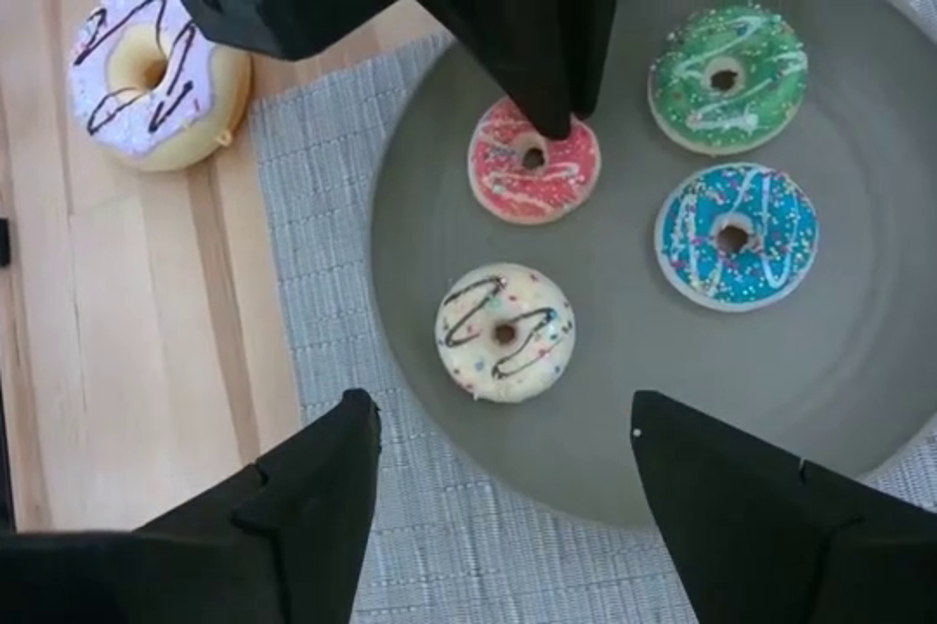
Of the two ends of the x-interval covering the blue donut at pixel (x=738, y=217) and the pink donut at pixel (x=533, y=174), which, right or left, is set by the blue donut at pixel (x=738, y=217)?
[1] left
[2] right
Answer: 2
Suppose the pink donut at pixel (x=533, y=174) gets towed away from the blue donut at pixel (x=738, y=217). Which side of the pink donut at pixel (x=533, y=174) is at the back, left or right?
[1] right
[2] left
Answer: 1
